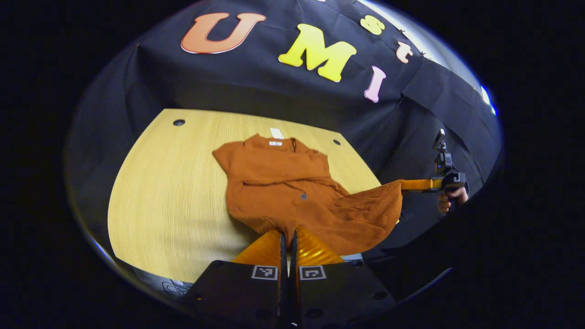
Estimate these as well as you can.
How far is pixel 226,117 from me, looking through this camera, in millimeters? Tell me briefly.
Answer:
Close to 601 millimetres.
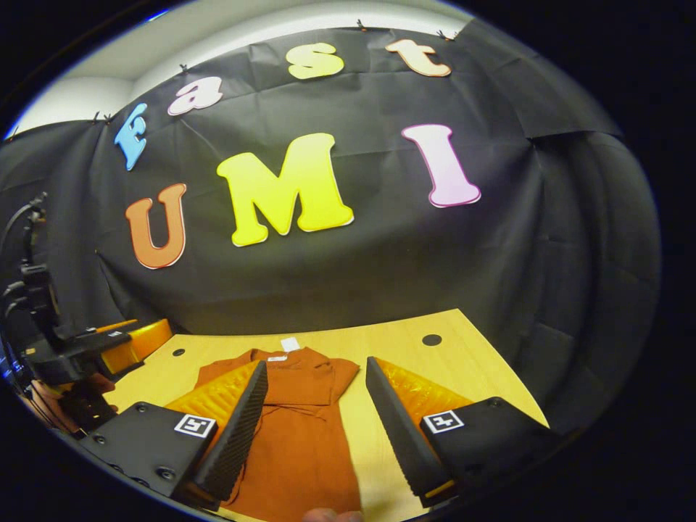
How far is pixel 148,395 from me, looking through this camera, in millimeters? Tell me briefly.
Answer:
Close to 338 millimetres.
